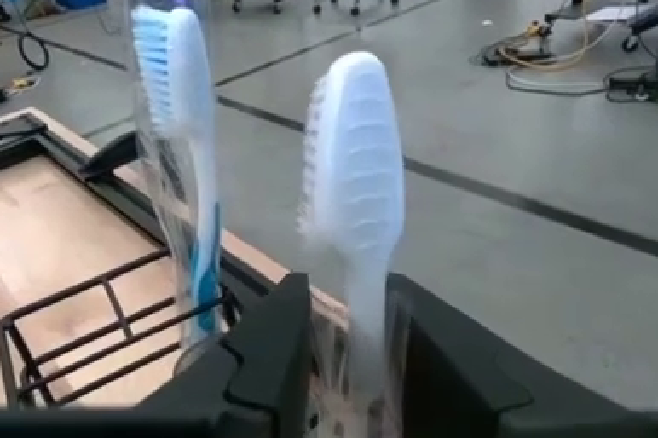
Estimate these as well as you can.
Operator: If the blue-bristled wrapped toothbrush seen at (x=176, y=132) slid a bit rightward in the camera's view, would the room between it and the gripper become larger or smaller?
Robot: smaller
Operator: To set a block down between the blue-bristled wrapped toothbrush seen at (x=176, y=132) and the white wrapped toothbrush seen at (x=350, y=149) in the image, which side of the blue-bristled wrapped toothbrush seen at (x=176, y=132) should it go on, left or right?
Robot: right
Operator: Were the two exactly the same model, which would appear tinier in this gripper's view, the blue-bristled wrapped toothbrush seen at (x=176, y=132) or the white wrapped toothbrush seen at (x=350, y=149)?
Robot: the blue-bristled wrapped toothbrush
Operator: Suppose a laser rangefinder on the camera measures both. Which reflection returns later, the white wrapped toothbrush seen at (x=350, y=149) or the blue-bristled wrapped toothbrush seen at (x=176, y=132)?
Robot: the blue-bristled wrapped toothbrush
